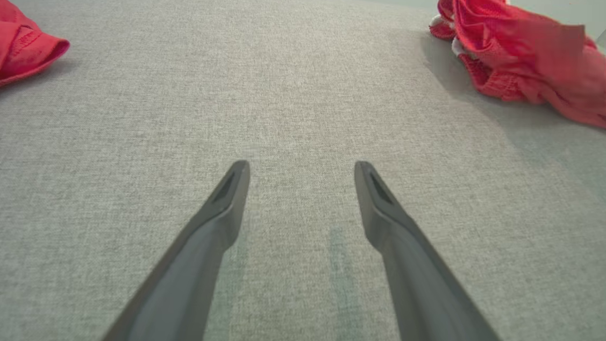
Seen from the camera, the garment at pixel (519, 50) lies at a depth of 19.1 centimetres.
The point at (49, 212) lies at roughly 11.2 centimetres from the camera.
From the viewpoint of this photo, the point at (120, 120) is 14.5 centimetres away.
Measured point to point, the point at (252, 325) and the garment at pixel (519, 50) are 25.1 centimetres apart.
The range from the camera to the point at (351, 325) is 11.3 centimetres.
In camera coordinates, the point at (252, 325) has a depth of 10.7 centimetres.
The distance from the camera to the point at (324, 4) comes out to 29.3 centimetres.
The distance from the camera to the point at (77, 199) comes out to 11.7 centimetres.
